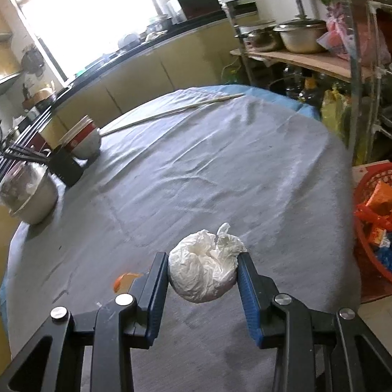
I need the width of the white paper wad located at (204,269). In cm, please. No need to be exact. The white paper wad located at (204,269): about 5 cm.
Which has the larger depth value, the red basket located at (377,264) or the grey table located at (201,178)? The grey table is deeper.
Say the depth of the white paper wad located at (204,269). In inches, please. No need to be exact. Roughly 4 in from the viewpoint.
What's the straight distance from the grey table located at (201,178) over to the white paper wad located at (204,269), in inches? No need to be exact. Estimated: 10 in.
